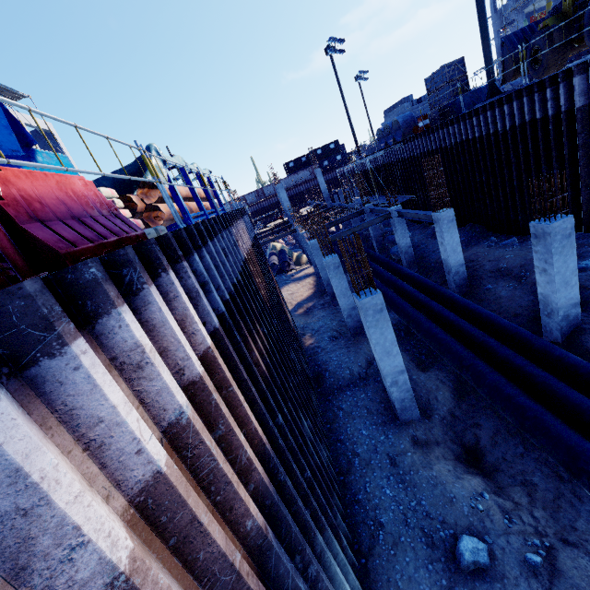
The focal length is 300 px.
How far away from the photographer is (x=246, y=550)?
253cm

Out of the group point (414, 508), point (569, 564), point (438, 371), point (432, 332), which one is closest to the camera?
point (569, 564)

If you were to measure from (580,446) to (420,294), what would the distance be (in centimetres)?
772

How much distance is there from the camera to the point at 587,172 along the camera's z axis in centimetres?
1034

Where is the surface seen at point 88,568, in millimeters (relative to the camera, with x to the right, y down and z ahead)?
(-825, 1094, 1181)

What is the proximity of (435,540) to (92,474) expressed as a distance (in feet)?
24.0

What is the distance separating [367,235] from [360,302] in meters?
22.0

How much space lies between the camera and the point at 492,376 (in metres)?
7.33

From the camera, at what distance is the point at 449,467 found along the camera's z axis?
7543 millimetres

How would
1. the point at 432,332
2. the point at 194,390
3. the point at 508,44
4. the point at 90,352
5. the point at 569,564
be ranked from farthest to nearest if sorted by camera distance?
the point at 508,44, the point at 432,332, the point at 569,564, the point at 194,390, the point at 90,352

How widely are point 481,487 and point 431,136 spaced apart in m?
18.4

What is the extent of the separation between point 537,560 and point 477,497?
1359mm

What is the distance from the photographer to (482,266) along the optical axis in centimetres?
1361

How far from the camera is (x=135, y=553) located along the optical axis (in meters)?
1.35

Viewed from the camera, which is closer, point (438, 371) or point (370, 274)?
point (370, 274)

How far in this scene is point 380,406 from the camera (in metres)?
9.73

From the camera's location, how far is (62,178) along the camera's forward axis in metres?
2.88

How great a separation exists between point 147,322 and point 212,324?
122 cm

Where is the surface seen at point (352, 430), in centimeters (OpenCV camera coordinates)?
(181, 426, 925)

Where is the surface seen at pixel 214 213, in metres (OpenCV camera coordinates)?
(-2.71, -2.74, 9.91)

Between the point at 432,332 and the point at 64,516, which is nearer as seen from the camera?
the point at 64,516

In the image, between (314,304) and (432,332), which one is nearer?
(432,332)

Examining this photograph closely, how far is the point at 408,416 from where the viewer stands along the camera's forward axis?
874cm
